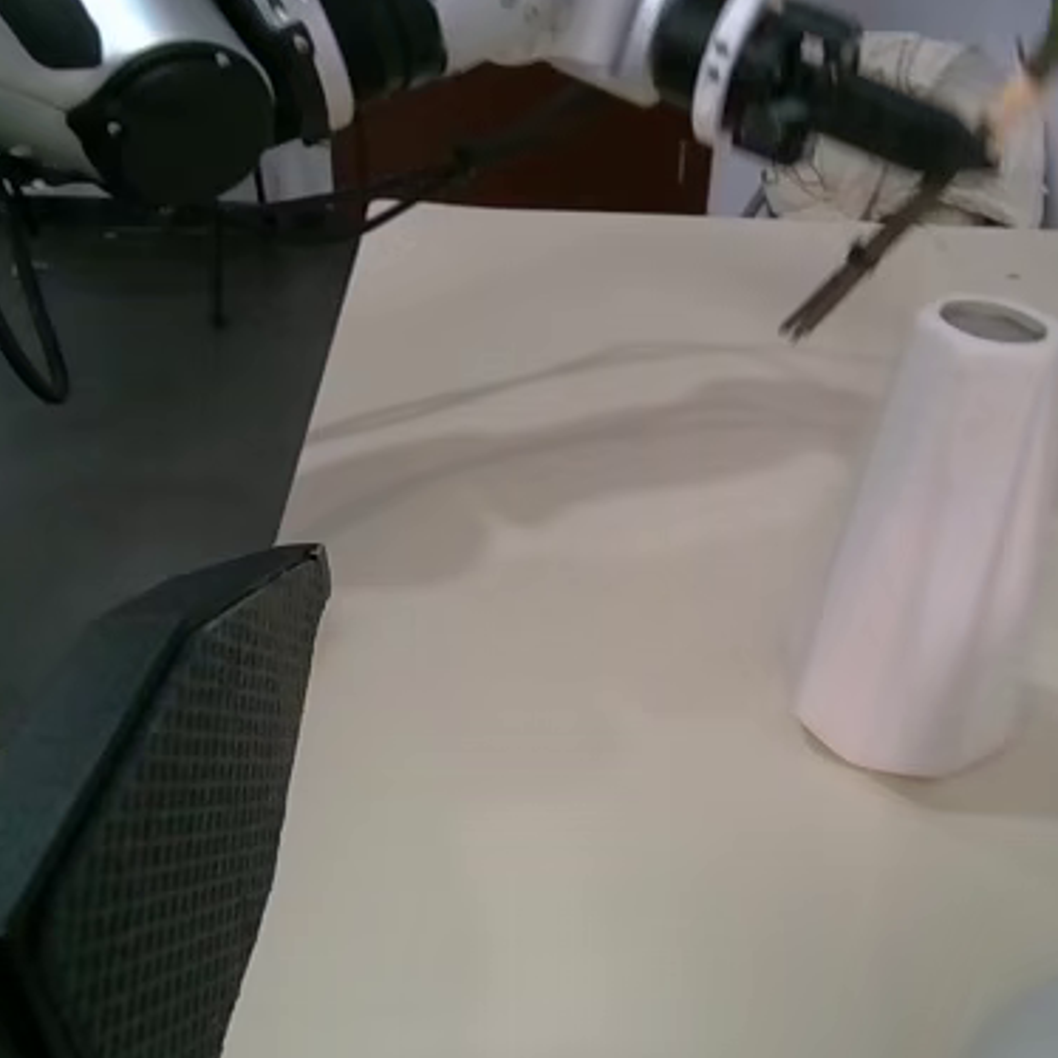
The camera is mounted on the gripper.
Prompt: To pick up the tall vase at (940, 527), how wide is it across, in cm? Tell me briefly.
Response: I'd put it at 5.8 centimeters.

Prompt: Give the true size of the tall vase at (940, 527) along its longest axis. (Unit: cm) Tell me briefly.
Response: Looks like 15.2 centimeters.

